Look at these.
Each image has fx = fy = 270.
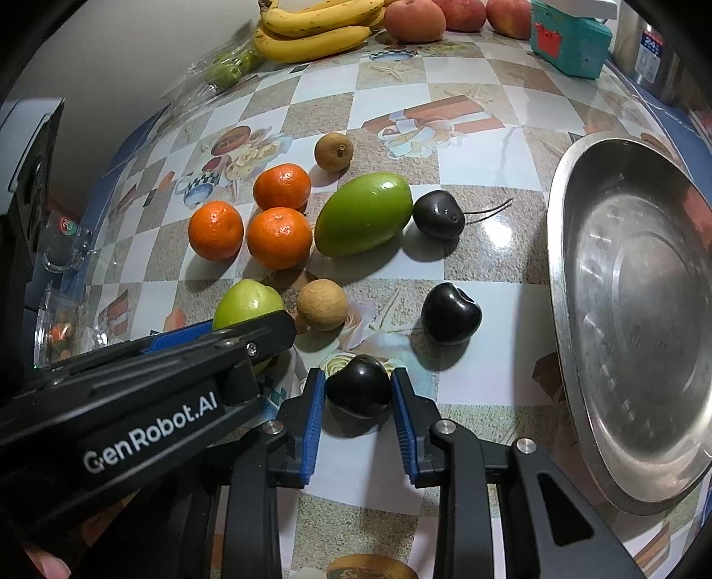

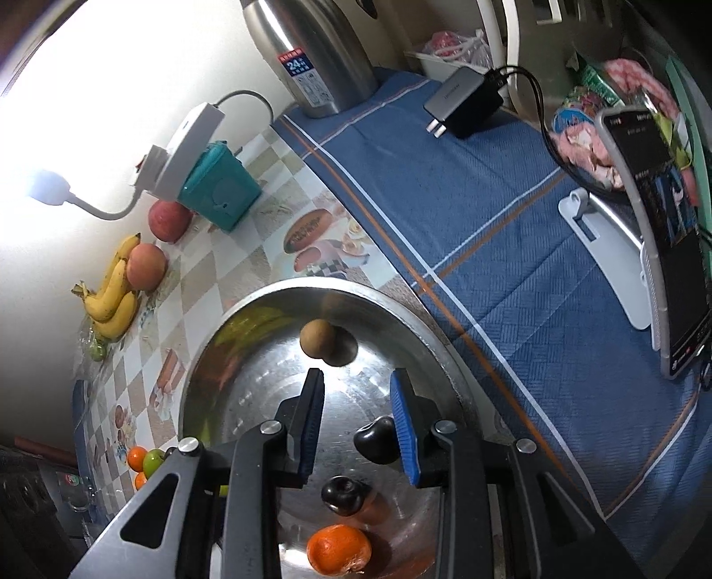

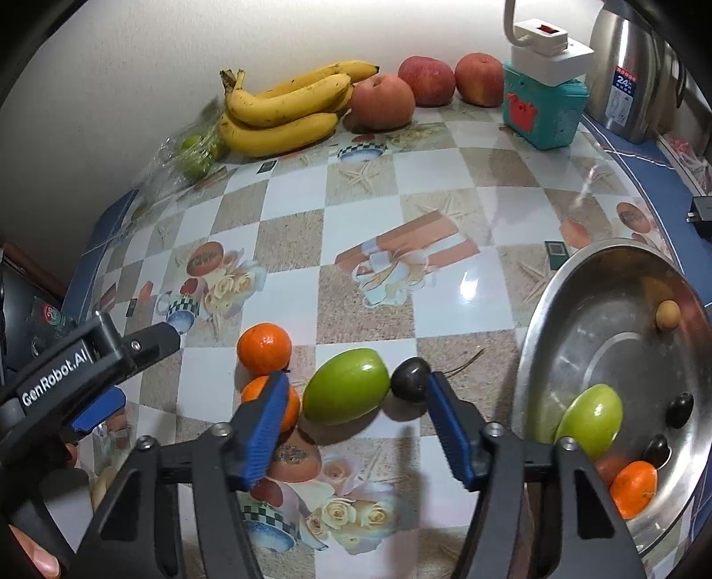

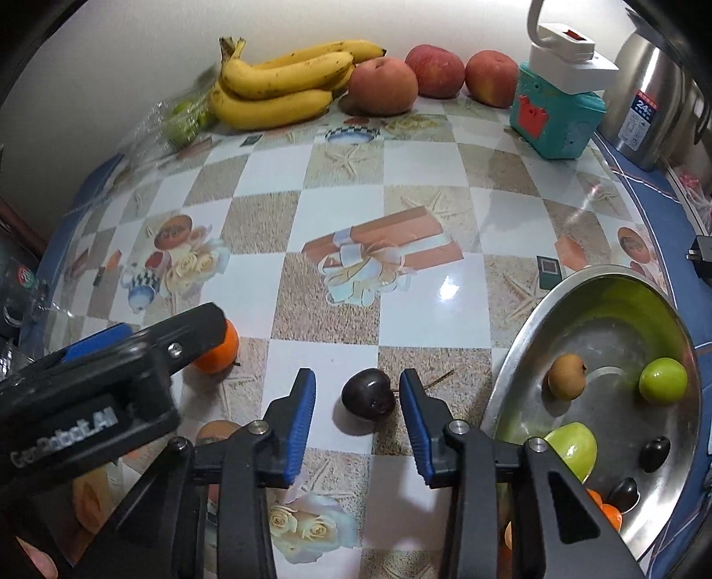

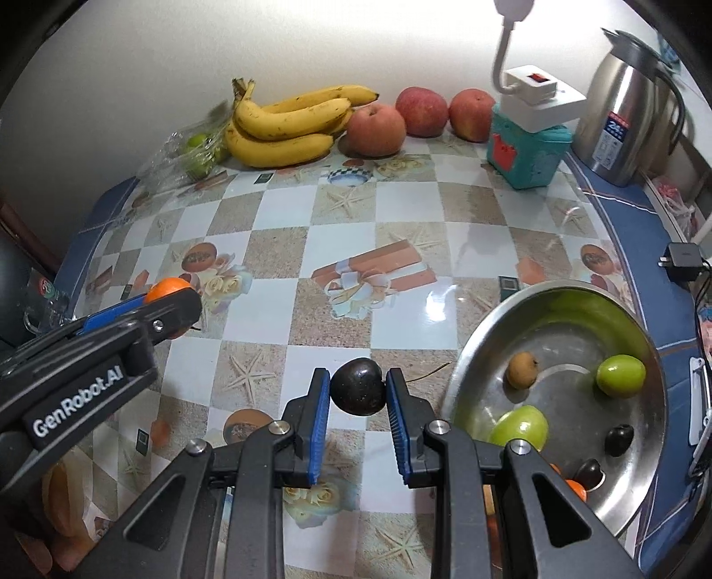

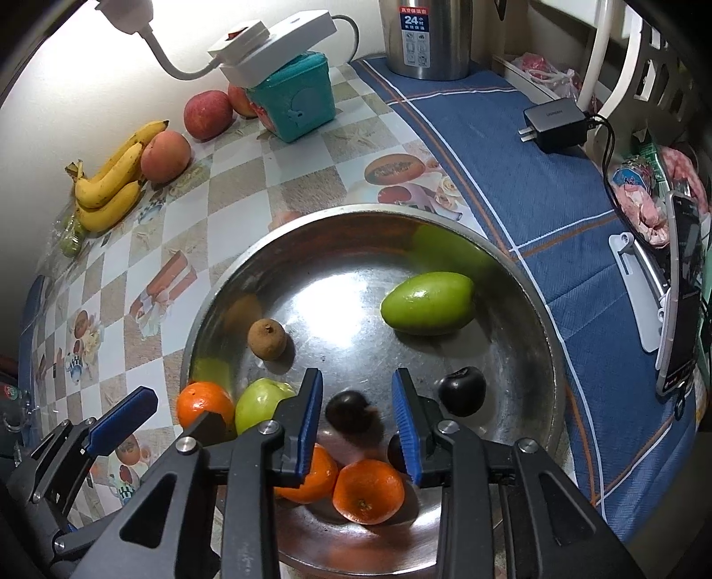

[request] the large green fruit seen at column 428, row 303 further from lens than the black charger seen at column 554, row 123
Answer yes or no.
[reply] No.
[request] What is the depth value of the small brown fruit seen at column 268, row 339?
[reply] 16.3cm.
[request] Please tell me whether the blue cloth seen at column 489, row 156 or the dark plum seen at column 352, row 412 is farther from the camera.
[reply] The blue cloth.
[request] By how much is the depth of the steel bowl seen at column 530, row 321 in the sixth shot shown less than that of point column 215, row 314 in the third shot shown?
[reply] 8.4cm.
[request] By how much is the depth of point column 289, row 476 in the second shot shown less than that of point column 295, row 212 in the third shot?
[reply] 17.3cm.
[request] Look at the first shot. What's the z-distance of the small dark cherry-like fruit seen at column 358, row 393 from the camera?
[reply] 11.1cm.
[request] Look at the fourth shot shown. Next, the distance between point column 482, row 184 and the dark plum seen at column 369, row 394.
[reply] 17.9cm.
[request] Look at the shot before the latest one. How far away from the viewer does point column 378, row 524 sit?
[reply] 14.7cm.
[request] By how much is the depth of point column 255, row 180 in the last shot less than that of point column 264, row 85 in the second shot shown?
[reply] 8.7cm.
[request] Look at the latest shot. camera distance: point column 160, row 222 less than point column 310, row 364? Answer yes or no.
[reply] No.
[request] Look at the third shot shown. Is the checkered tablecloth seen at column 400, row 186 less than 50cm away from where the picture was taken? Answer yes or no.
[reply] Yes.
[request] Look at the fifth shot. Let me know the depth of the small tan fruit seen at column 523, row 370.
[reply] 16.0cm.
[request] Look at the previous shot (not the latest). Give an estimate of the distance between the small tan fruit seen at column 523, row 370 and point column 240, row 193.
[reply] 35.8cm.
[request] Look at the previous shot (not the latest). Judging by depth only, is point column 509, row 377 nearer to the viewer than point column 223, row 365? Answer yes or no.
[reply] Yes.
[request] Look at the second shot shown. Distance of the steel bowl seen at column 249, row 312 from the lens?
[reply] 20.0cm.
